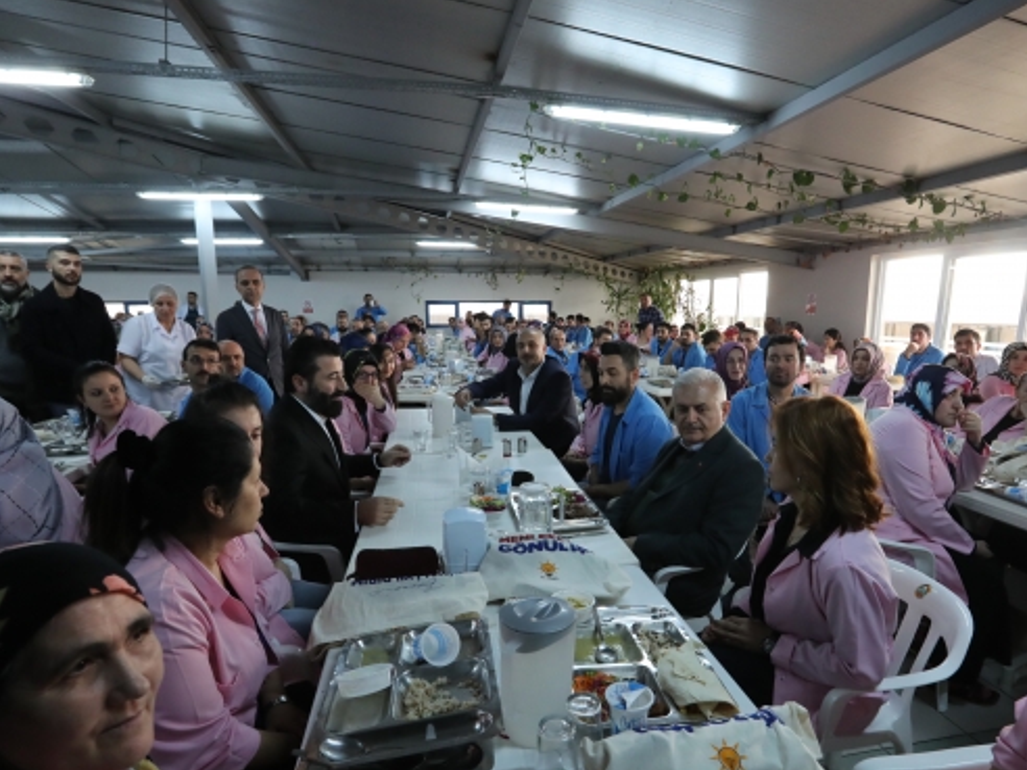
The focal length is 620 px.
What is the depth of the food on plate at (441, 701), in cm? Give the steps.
Edge pixels: (401, 700), (481, 699)
Physical size: about 16.3 cm
Apparent size = sqrt((481 - 401)^2 + (700 - 699)^2) = 80 px
Distance = focal length * physical size / apparent size = 620 * 16.3 / 80 = 126.3 cm
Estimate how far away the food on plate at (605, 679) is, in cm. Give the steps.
Edge pixels: (574, 693), (661, 693)
Physical size: about 18.6 cm
Apparent size = 661 - 574 = 87 px
Distance = focal length * physical size / apparent size = 620 * 18.6 / 87 = 132.6 cm
